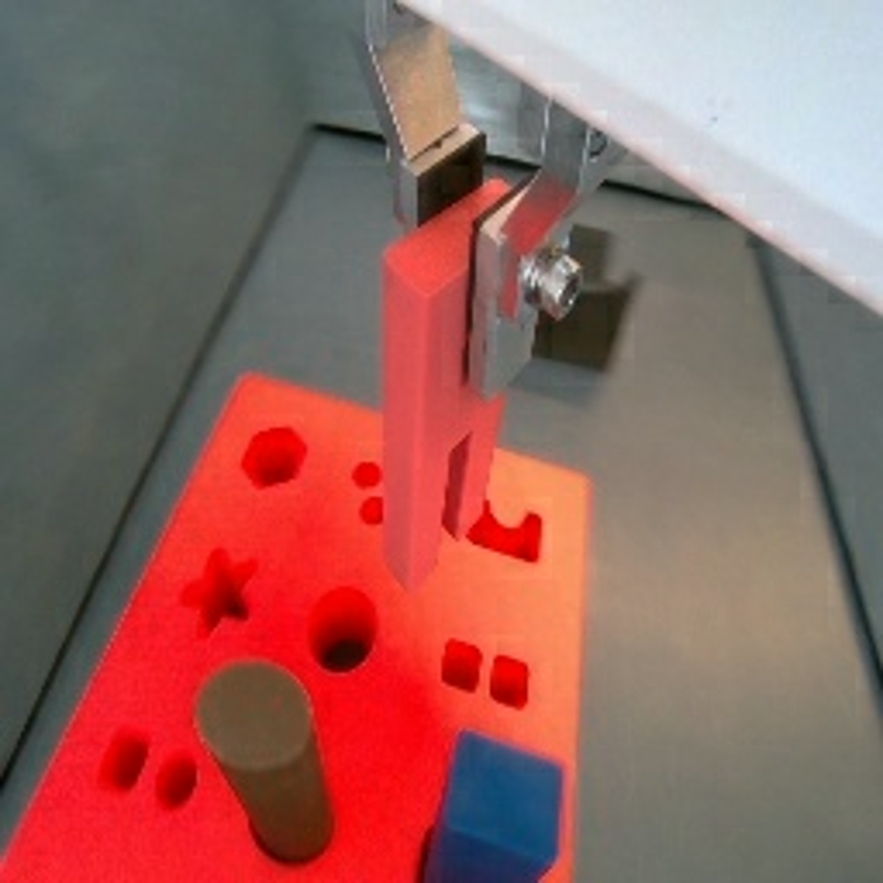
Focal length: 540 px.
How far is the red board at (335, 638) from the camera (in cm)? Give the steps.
True span ≈ 23.6 cm
Endpoints: (117, 628), (582, 651)
Span in the image = √((582 - 117)² + (651 - 628)²) = 466 px
Distance = focal length · true span / span in the image = 540 · 23.6 / 466 = 27.3 cm
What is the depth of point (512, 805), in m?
0.150
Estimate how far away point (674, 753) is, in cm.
30.8
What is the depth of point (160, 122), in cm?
43.6
